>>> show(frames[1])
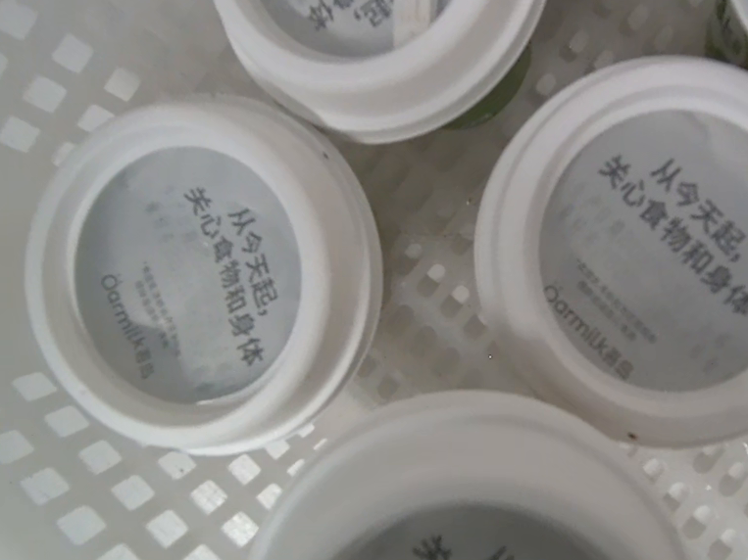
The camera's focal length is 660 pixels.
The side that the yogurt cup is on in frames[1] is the left.
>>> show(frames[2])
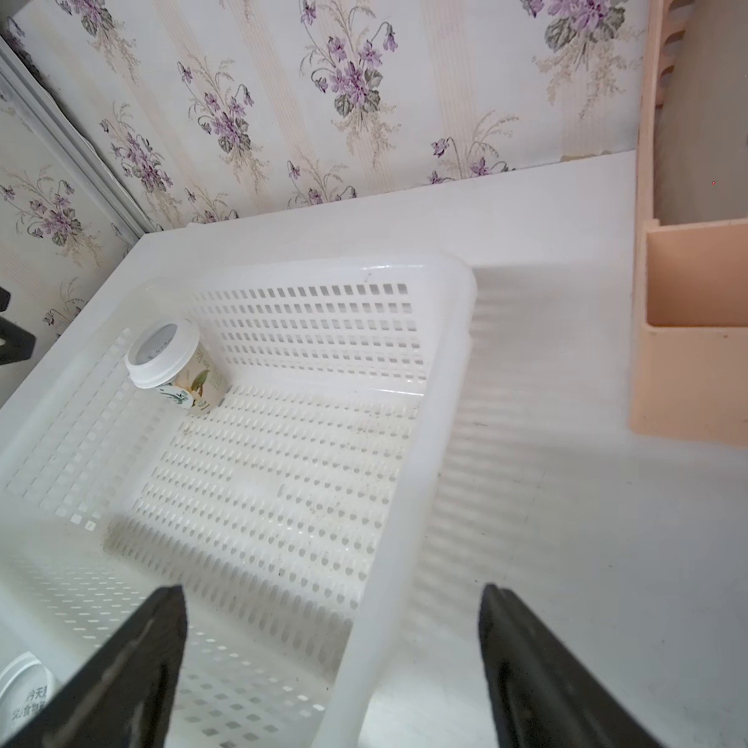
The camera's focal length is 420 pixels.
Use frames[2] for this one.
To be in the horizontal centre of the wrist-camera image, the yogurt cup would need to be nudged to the right.
